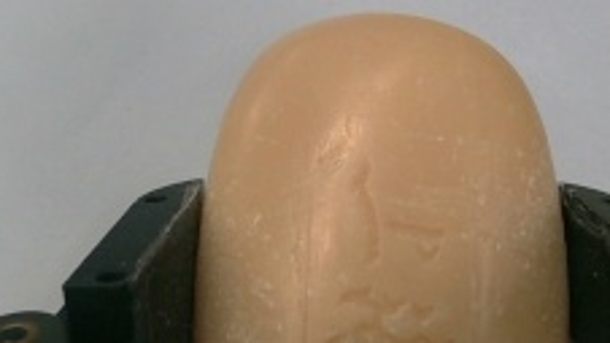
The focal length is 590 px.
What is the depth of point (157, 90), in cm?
18.1
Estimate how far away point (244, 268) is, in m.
0.086
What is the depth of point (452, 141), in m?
0.088
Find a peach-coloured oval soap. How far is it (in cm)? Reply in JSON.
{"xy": [381, 263], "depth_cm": 8.1}
